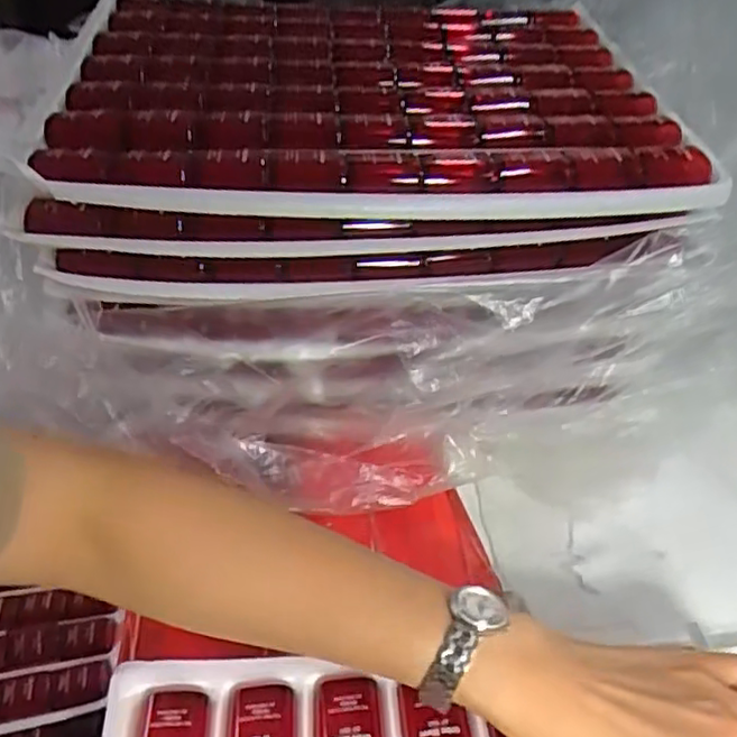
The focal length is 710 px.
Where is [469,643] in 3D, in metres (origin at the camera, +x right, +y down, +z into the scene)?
(0.041, 0.111, 0.284)

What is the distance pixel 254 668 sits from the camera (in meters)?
0.35

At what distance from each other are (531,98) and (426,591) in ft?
1.02

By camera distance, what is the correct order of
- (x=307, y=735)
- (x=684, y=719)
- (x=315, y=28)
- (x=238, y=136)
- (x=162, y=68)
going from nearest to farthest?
1. (x=684, y=719)
2. (x=307, y=735)
3. (x=238, y=136)
4. (x=162, y=68)
5. (x=315, y=28)

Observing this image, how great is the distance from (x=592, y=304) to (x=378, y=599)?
0.21 metres

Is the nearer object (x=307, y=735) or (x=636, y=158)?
(x=307, y=735)

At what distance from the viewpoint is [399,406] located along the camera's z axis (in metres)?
0.42

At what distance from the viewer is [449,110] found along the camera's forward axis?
1.456 feet

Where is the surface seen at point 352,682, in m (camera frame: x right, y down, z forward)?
(-0.008, 0.152, 0.342)

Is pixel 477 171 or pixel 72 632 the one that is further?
pixel 72 632

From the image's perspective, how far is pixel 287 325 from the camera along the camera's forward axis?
0.41 m

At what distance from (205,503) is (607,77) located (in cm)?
39.7

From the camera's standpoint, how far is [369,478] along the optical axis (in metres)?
0.38

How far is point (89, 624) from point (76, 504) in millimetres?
396

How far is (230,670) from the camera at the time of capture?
351 millimetres

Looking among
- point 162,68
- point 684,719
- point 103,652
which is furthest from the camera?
point 103,652

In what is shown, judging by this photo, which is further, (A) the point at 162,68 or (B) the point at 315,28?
(B) the point at 315,28

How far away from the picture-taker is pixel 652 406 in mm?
420

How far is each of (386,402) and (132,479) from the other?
0.16 meters

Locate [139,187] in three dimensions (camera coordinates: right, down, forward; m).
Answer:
(-0.115, -0.091, 0.356)

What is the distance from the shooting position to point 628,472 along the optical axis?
0.43 m

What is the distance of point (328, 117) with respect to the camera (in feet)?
1.36

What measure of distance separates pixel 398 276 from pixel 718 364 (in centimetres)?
20.4
